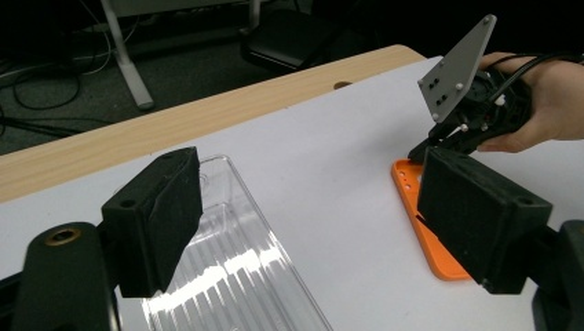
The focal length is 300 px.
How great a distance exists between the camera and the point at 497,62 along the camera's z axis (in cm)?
28.8

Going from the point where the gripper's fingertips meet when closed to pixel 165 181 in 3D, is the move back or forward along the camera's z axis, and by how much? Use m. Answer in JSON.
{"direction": "back", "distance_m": 0.034}

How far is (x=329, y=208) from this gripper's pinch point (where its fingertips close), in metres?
0.234

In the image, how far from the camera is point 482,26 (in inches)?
9.71

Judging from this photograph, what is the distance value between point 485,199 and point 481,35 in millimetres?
233

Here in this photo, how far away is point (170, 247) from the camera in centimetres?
7.8

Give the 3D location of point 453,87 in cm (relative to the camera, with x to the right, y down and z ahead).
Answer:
(14.6, -6.9, 26.4)

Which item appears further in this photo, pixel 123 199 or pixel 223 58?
pixel 223 58

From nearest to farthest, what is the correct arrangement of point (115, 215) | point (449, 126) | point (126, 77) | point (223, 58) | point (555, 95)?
point (115, 215)
point (555, 95)
point (449, 126)
point (126, 77)
point (223, 58)

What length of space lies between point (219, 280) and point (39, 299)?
239 millimetres

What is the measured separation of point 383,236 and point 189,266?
0.202 meters

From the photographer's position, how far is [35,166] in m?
0.353

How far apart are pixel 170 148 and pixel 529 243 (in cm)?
37.3

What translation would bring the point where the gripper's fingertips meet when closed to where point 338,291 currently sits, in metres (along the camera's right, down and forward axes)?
(0.034, 0.112, 0.167)

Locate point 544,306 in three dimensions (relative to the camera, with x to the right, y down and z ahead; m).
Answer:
(0.056, 0.031, 0.065)

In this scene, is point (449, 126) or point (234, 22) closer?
point (449, 126)

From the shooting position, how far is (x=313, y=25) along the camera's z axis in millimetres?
1105

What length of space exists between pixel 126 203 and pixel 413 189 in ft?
1.160

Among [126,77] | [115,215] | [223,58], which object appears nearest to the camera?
[115,215]

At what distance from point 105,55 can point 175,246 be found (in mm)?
1859

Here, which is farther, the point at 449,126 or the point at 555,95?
the point at 449,126

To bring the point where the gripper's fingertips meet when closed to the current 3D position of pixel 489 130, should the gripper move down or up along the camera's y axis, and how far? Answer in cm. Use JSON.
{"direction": "up", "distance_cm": 4.0}

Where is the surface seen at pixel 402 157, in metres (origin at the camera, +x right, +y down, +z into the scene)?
(0.154, -0.010, 0.408)

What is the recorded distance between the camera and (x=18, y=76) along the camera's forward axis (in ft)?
4.527

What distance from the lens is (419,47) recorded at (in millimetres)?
1144

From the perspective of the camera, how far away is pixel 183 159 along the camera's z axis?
0.297 ft

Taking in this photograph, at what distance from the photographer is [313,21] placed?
1.128 metres
